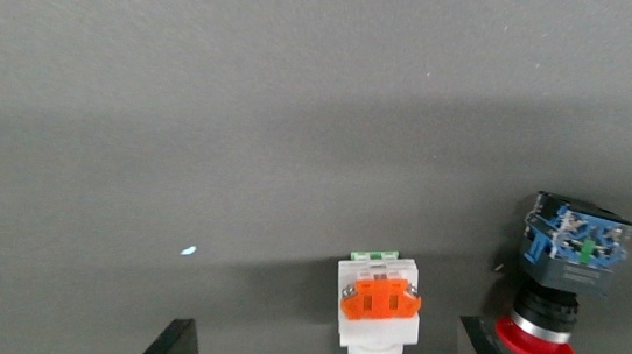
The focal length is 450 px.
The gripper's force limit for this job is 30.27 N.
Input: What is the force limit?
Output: The force limit is 30.27 N.
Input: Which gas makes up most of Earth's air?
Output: Nitrogen
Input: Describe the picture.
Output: A white part with an orange piece and a red, black and blue button-like device lie on a plain grey surface, with dark gripper tips at the bottom edge.
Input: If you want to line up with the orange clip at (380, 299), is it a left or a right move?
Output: Right
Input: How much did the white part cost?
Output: Can't tell from the photo
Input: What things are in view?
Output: White and orange part, red button-like part with a blue and black block, dark gripper tips
